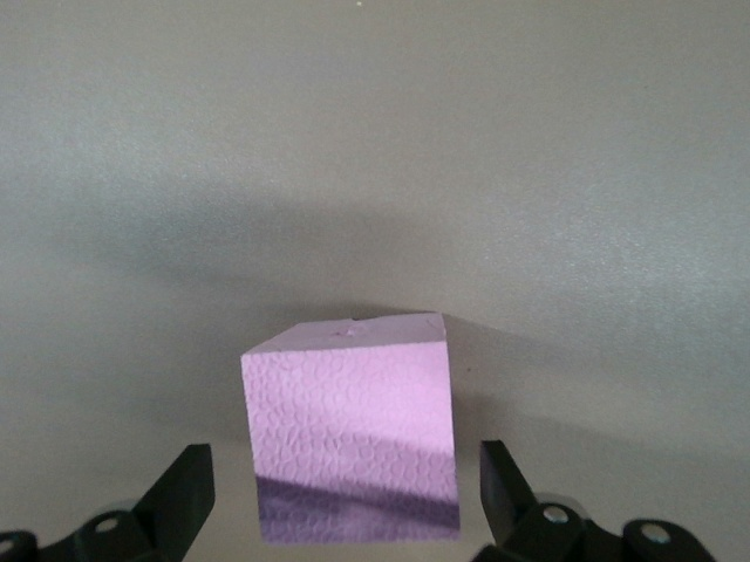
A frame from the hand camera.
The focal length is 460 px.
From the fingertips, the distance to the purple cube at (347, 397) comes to 4.4 centimetres.
